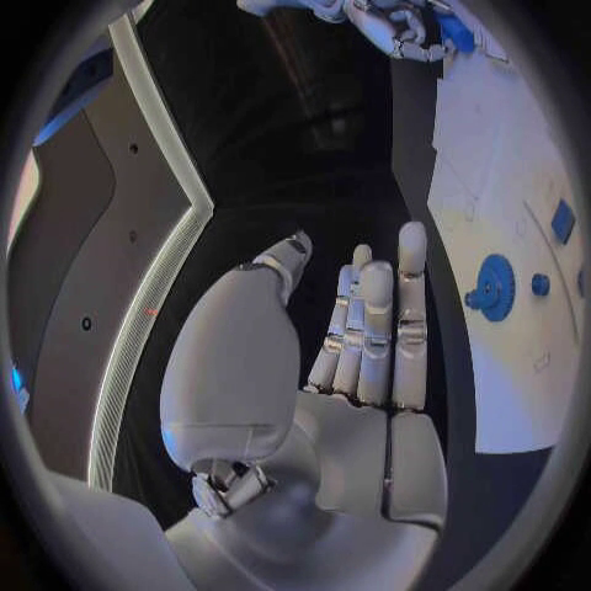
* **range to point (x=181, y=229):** 105.0 centimeters
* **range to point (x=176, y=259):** 100.1 centimeters
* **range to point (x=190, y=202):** 113.0 centimeters
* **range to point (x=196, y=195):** 115.4 centimeters
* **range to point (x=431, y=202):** 27.4 centimeters
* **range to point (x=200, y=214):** 117.0 centimeters
